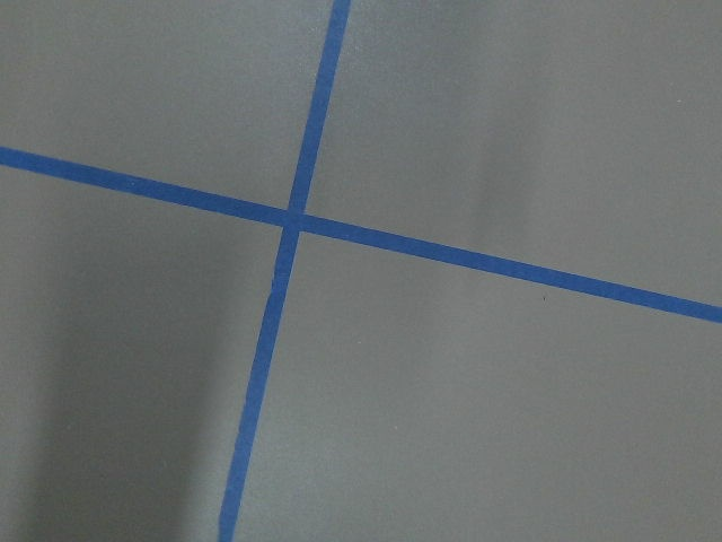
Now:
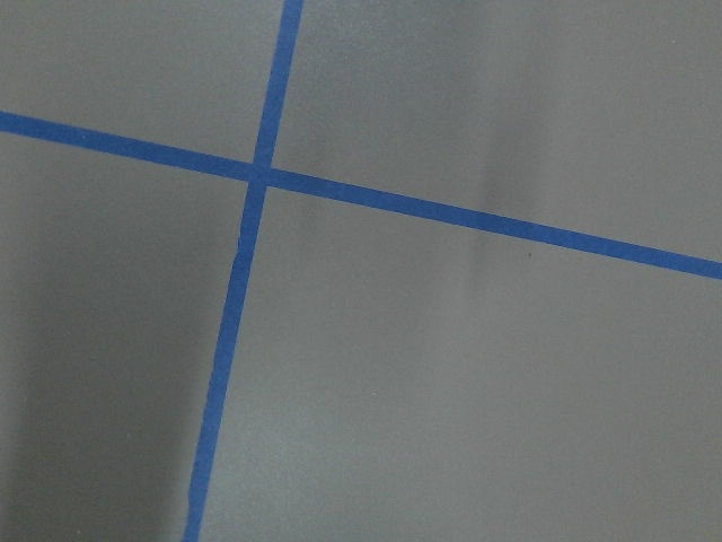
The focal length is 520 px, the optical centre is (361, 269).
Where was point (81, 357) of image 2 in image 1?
[123, 388]
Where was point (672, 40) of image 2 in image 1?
[675, 101]
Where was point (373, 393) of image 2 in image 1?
[395, 426]
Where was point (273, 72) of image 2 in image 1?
[308, 127]
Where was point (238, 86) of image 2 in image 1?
[276, 139]
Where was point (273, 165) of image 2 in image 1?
[306, 212]
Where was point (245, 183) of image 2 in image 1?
[280, 228]
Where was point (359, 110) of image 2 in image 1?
[386, 162]
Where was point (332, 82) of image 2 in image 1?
[362, 137]
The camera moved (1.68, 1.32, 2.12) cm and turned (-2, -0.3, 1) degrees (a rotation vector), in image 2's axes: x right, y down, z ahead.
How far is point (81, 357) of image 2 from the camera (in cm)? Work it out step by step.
Match in image 1: (123, 388)
Lens distortion: small
Corrected for the turn = (123, 388) rotated by (2, 0.3, -1) degrees = (130, 373)
Disparity in x = 130 − 81 = 49 px
Pixels from centre = 130 − 361 = -231 px
Depth = (focal length × move right − pixels from centre × move ahead) ÷ disparity = (520 × 1.68 − (-231) × 2.12) ÷ 49 = (873.6 − (-489.72)) ÷ 49 = 1363.32 ÷ 49 = 27.8 cm
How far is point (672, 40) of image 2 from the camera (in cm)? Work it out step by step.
Match in image 1: (675, 101)
Lens distortion: small
Corrected for the turn = (675, 101) rotated by (2, 0.3, -1) degrees = (679, 75)
Disparity in y = 75 − 40 = 35 px
Pixels from centre = 75 − 269 = -194 px
Depth = (focal length × move down − pixels from centre × move ahead) ÷ disparity = (520 × 1.32 − (-194) × 2.12) ÷ 35 = (686.4 − (-411.28)) ÷ 35 = 1097.68 ÷ 35 = 31.4 cm
